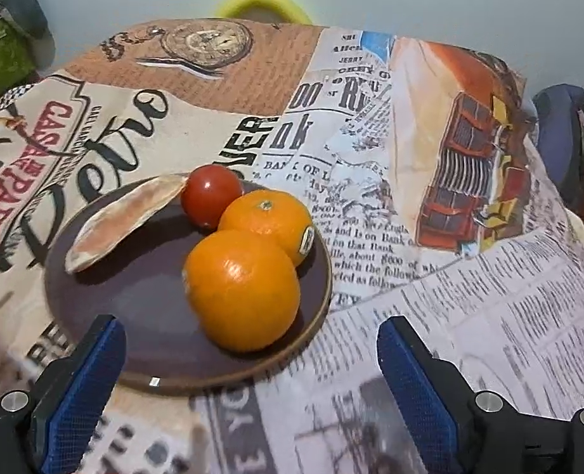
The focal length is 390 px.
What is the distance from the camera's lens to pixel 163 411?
0.629ft

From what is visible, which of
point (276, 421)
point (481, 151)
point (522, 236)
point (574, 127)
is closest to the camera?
point (276, 421)

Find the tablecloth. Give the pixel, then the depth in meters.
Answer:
[482,310], 0.243 meters

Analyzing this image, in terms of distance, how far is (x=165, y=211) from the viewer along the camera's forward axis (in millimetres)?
305

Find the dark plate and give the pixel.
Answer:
(134, 348)

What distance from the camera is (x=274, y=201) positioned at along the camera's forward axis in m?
0.255

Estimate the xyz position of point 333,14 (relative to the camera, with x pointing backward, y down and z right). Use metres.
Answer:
(-1.120, -0.715, 0.150)

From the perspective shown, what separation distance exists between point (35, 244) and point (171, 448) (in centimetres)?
20.4

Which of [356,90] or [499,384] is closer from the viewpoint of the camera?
[499,384]

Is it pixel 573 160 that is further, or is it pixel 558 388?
pixel 573 160

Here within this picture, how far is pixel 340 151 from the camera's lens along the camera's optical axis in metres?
0.365

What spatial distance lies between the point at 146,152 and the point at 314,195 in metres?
0.178

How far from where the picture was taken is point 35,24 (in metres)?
1.114

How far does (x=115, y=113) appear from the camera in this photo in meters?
0.405

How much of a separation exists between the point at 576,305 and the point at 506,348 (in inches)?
3.39

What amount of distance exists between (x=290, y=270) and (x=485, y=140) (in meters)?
0.300

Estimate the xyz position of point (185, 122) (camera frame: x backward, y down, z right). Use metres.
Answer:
(-0.410, -0.127, -0.116)

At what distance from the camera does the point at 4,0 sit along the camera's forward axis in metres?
0.978

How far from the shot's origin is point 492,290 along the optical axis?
10.05 inches
